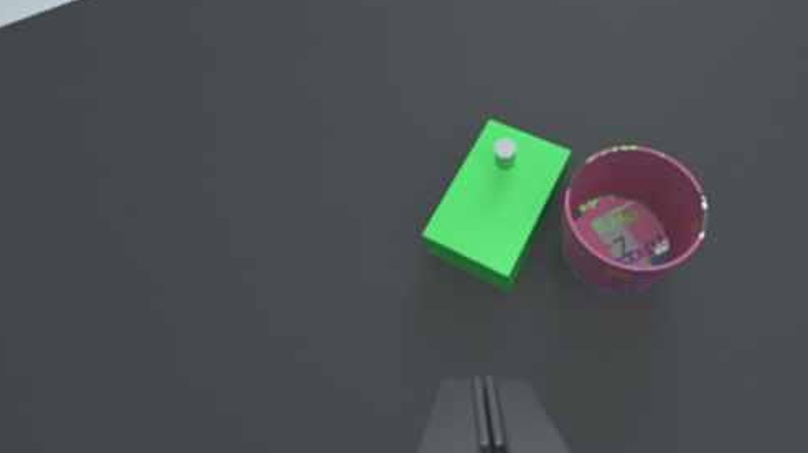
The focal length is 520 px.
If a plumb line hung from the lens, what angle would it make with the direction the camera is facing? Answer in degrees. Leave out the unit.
24
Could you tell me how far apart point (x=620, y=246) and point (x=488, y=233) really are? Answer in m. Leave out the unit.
0.087
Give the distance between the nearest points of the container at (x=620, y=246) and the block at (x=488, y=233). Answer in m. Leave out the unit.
0.011
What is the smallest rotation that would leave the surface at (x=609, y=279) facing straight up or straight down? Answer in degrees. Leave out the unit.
87
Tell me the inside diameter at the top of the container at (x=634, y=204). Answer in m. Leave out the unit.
0.069
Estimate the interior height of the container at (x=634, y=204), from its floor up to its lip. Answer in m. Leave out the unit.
0.058
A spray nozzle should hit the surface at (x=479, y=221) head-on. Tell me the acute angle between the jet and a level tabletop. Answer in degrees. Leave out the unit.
90
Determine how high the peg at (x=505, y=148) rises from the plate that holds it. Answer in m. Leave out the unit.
0.016
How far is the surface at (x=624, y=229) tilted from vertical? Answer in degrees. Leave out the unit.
90
